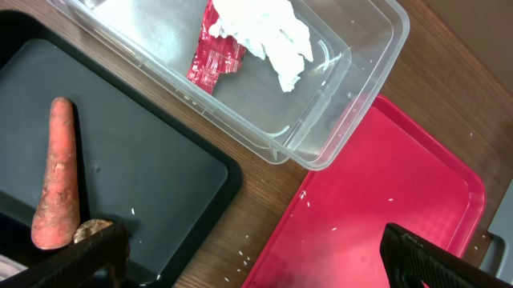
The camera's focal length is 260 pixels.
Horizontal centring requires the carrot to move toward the right.
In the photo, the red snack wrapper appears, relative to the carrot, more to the right.
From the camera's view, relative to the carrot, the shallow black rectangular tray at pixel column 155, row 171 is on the right.
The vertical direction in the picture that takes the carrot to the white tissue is up.
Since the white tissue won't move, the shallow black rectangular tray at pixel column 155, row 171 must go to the right in the image to meet it.
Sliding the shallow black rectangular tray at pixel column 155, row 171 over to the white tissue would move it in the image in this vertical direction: up.
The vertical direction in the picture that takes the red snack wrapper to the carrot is down.
